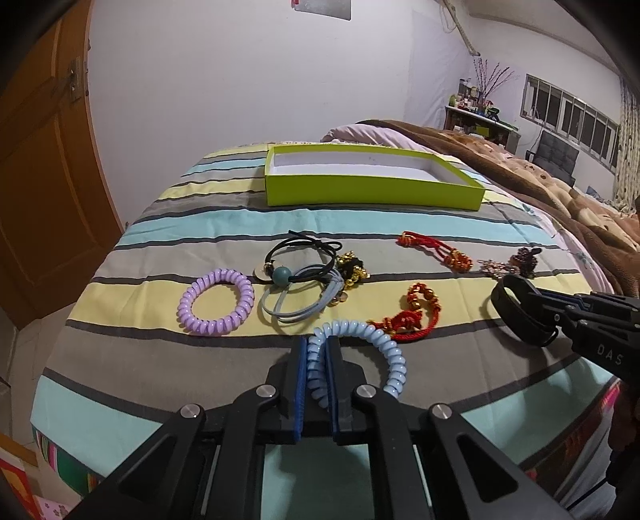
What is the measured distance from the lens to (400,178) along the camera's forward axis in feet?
0.778

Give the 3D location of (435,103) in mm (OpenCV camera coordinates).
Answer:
(1103, -1646, 1659)

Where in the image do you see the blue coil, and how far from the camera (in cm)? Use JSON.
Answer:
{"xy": [382, 340], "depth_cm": 12.5}

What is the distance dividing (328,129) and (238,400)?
1629 millimetres

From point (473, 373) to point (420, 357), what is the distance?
3.7cm

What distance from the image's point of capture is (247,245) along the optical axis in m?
0.200

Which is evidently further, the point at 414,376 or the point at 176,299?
the point at 176,299

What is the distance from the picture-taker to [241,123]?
1.060 metres

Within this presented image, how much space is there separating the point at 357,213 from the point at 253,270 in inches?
4.96

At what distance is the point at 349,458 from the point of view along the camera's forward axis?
0.288ft

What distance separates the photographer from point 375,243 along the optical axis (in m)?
0.207

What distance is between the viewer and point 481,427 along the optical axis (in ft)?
0.298

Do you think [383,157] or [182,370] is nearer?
[182,370]

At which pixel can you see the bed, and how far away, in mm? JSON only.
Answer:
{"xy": [460, 224], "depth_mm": 243}

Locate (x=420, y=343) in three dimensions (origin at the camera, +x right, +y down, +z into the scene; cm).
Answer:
(6.1, 3.8, 13.4)

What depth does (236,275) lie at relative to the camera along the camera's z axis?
0.165 metres

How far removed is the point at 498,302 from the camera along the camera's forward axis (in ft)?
0.459

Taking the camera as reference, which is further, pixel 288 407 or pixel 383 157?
pixel 383 157

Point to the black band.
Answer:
(520, 316)

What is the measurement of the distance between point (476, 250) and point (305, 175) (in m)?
0.187
